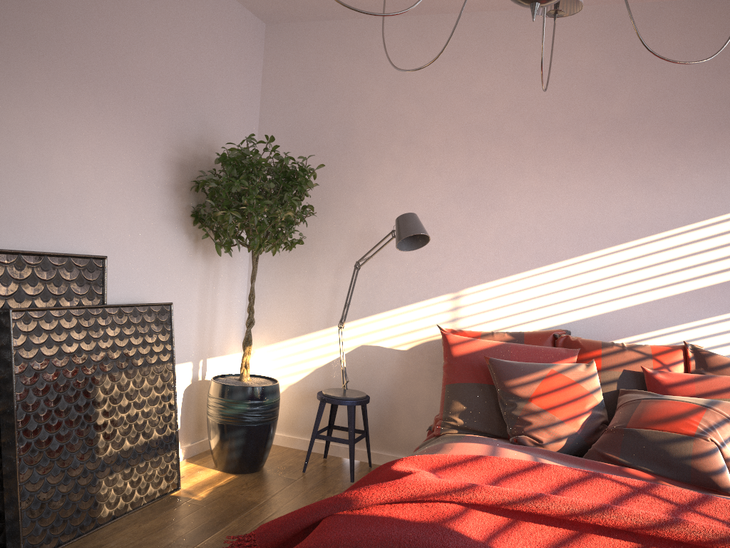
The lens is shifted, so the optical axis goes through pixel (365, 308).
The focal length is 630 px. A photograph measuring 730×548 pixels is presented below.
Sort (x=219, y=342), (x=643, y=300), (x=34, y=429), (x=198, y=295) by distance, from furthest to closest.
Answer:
1. (x=219, y=342)
2. (x=198, y=295)
3. (x=643, y=300)
4. (x=34, y=429)

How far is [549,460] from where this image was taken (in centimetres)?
268

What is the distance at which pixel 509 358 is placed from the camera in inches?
131

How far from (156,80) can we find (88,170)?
0.71 metres

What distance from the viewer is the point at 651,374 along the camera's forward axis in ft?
10.5

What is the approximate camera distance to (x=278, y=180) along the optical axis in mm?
3720

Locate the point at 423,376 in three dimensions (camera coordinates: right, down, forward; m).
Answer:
(0.38, 0.44, 4.08)

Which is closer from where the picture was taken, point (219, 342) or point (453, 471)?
point (453, 471)

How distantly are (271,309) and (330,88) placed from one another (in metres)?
1.55

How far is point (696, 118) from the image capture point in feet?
11.5

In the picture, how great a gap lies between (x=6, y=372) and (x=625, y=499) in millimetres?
2343

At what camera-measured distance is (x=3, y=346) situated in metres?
2.49

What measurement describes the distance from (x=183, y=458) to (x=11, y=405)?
158 cm

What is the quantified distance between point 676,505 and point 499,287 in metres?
2.00

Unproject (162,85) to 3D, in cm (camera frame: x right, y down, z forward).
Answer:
(-110, -122, 344)

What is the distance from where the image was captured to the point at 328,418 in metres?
4.31

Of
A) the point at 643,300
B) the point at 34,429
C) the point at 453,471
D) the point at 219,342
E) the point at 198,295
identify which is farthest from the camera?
the point at 219,342

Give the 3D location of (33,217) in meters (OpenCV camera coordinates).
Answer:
(-1.44, -0.39, 2.74)

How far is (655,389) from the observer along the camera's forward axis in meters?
3.14

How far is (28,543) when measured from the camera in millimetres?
2536

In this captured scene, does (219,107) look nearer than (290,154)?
Yes

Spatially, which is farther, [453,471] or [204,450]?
[204,450]

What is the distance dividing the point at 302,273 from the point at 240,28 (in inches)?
64.4
